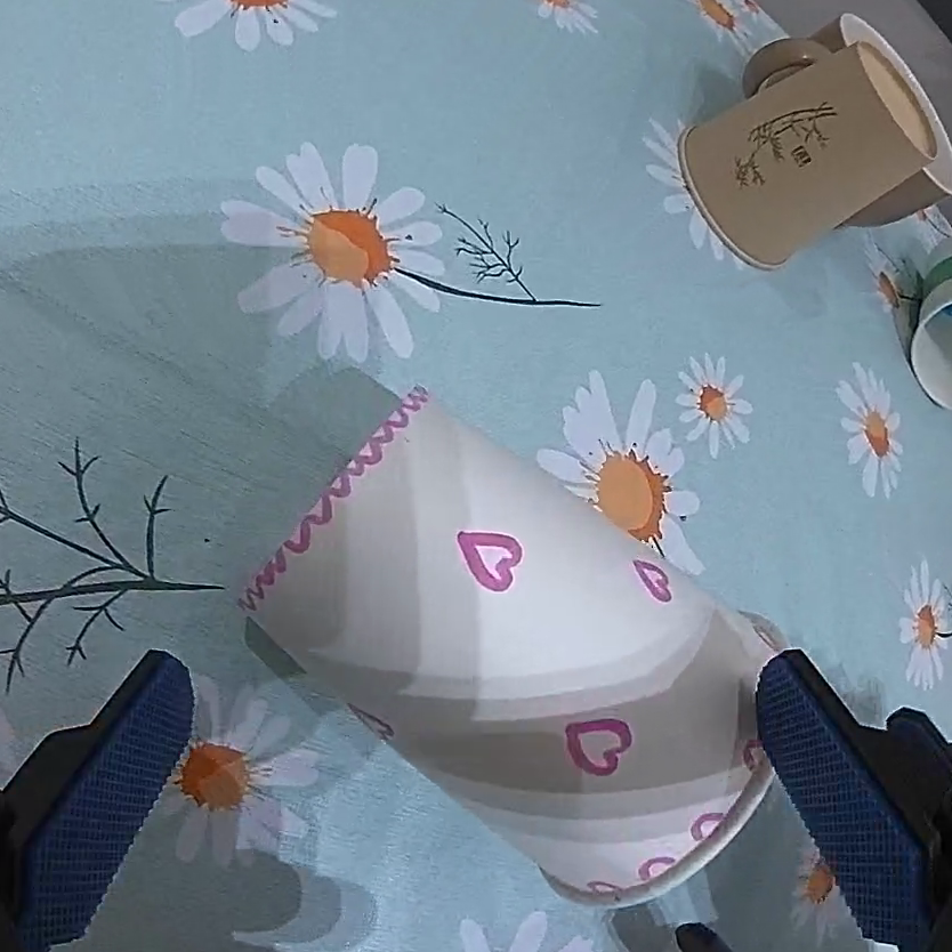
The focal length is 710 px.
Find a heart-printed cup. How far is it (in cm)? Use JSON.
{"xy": [519, 646], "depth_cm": 10.3}
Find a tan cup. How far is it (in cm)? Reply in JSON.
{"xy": [830, 131], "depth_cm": 19.8}
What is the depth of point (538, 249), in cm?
20.2
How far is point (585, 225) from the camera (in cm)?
21.4
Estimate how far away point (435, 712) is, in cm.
10.6
